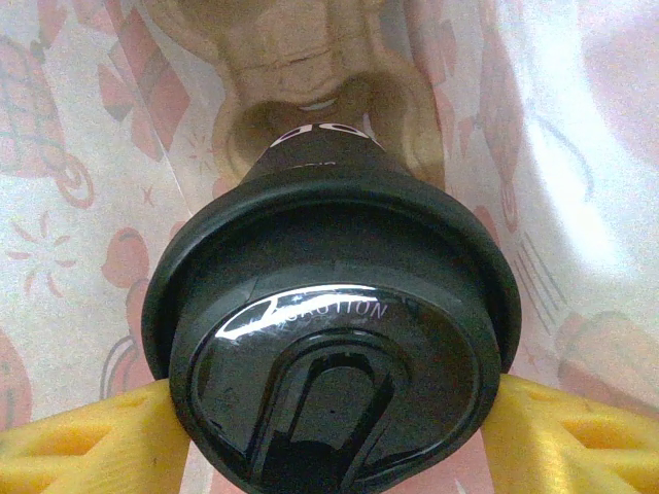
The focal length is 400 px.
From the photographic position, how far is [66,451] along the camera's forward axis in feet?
0.234

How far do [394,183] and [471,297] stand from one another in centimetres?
2.6

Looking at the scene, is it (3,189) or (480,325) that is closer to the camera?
(480,325)

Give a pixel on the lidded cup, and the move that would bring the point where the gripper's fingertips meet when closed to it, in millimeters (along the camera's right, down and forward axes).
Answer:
[330,350], offset (-1, -17, -22)

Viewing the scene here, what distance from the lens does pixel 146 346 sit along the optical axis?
90mm

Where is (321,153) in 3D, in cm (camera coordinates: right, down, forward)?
(-0.3, -2.6, 11.1)

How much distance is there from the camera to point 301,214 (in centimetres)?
7.9

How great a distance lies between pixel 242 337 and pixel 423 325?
0.032 metres

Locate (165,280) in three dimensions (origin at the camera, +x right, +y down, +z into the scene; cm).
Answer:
(-3.4, 0.7, 8.2)

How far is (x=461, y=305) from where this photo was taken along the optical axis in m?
0.070

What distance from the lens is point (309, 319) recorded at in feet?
0.226

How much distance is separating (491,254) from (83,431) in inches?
3.30

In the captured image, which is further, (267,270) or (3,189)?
(3,189)

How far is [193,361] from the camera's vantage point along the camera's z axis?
0.240ft

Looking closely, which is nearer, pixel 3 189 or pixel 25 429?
pixel 25 429

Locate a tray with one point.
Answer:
[309,62]

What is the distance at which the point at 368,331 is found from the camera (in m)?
0.070

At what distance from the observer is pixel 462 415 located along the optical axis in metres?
0.080

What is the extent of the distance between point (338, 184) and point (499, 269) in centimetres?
3.8
